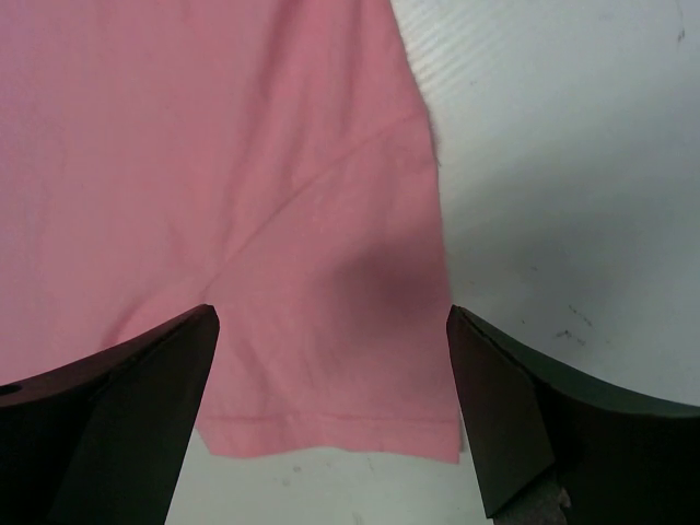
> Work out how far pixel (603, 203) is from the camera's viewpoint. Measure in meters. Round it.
0.19 m
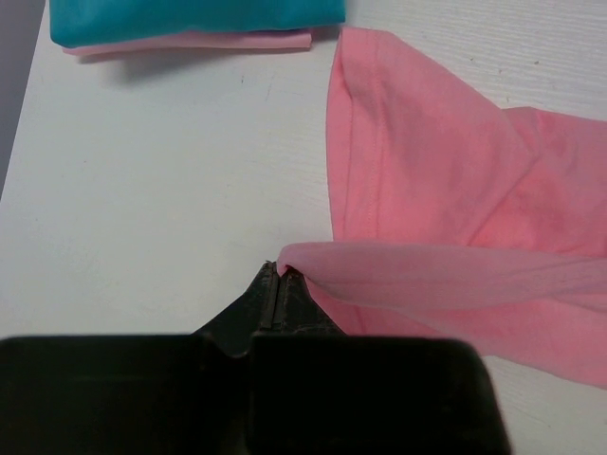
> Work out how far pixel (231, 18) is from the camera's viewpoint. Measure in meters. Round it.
0.25 m
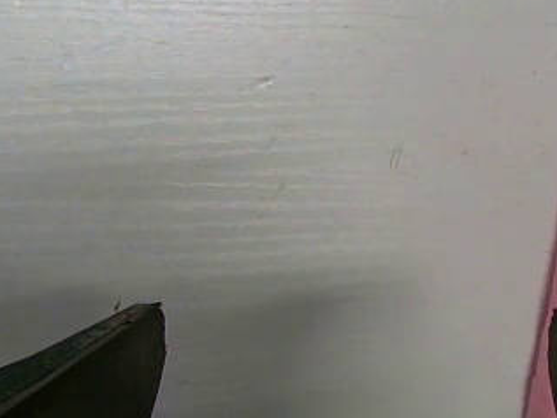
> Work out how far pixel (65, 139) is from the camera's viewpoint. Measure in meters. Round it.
0.20 m
